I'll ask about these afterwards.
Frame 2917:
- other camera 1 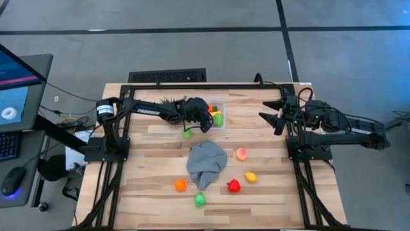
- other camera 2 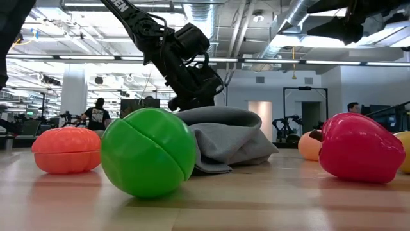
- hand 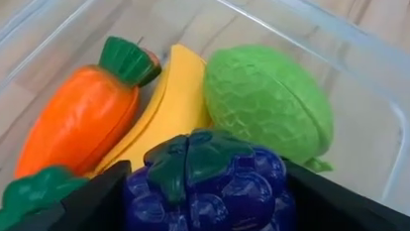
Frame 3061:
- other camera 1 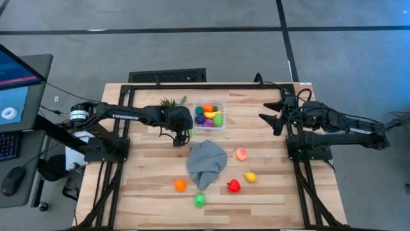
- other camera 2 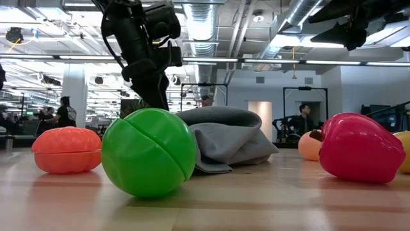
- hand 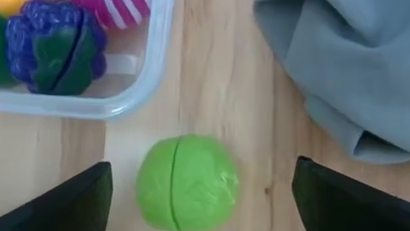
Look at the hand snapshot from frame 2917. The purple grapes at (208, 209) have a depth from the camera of 7.3 centimeters.
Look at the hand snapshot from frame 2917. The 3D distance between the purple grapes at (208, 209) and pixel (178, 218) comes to 0.7 centimeters.
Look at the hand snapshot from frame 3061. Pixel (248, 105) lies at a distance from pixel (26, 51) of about 12.0 centimeters.
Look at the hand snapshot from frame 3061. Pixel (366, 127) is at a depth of 15.5 centimeters.
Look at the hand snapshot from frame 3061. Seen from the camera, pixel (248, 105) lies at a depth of 19.0 centimeters.
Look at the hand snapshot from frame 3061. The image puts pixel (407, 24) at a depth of 13.9 centimeters.
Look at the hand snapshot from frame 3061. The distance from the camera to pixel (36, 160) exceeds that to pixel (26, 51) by 4.9 centimeters.
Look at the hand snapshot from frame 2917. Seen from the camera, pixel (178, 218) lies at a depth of 7.3 centimeters.
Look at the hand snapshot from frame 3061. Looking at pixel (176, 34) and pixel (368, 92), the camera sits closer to pixel (368, 92).
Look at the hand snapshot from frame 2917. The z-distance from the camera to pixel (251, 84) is 13.4 centimeters.
